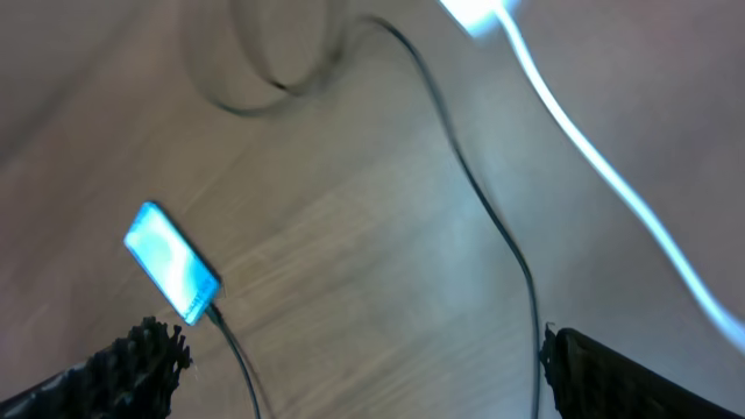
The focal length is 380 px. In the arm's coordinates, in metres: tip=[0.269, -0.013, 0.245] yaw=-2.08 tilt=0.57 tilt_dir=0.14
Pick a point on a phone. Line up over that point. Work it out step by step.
Phone: pixel (179, 272)
Where the gripper would land: (477, 253)
Error right in the picture: about -0.349 m
Error up in the picture: about -0.038 m
Picture right, in the arm's axes = (cos(yaw), sin(yaw)) = (cos(-2.08), sin(-2.08)) = (-0.487, -0.873)
Picture up, in the arm's axes = (-sin(yaw), cos(yaw)) = (0.873, -0.487)
Move = error right * picture right + error up * picture up = -0.349 * (-0.487, -0.873) + (-0.038) * (0.873, -0.487) = (0.137, 0.323) m
Target = tip + move = (0.269, -0.013) + (0.137, 0.323) = (0.406, 0.310) m
Distance to move = sqrt(0.137^2 + 0.323^2) = 0.351 m
Lined up before moving (within 0.02 m)? 0.351 >= 0.02, so no
